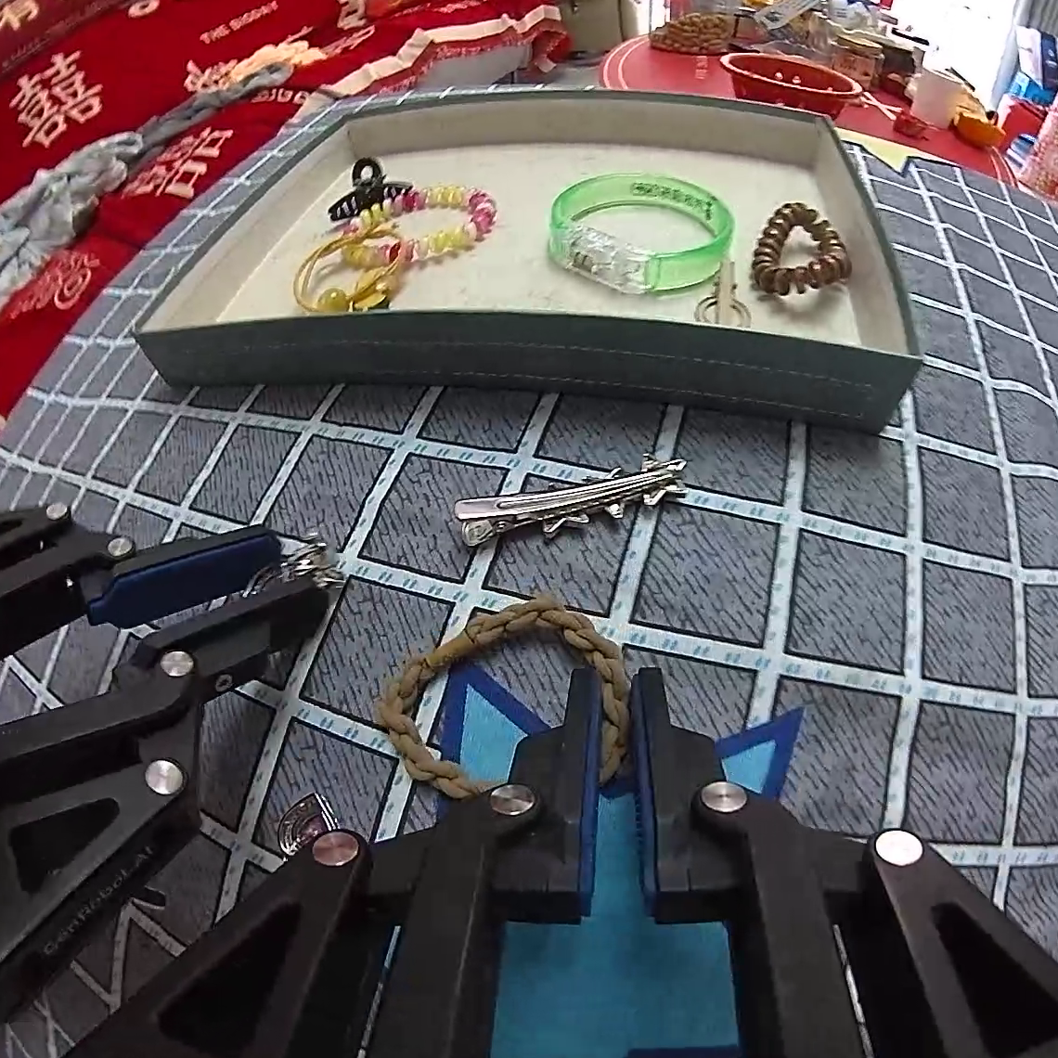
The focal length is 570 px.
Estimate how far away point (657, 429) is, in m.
0.169
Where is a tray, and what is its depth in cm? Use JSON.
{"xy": [498, 315], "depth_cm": 14.6}
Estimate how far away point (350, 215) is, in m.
0.228
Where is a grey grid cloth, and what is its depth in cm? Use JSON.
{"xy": [1025, 612], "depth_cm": 14.0}
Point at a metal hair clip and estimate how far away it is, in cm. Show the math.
Position in the image: (561, 508)
Edges: (460, 530), (677, 477)
Size in pixels = √((677 - 460)² + (530 - 477)²) = 223 px
Real size ≈ 6.1 cm
Distance = focal length · real size / size in pixels = 570 · 6.1 / 223 = 15.6 cm
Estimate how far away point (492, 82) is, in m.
1.400
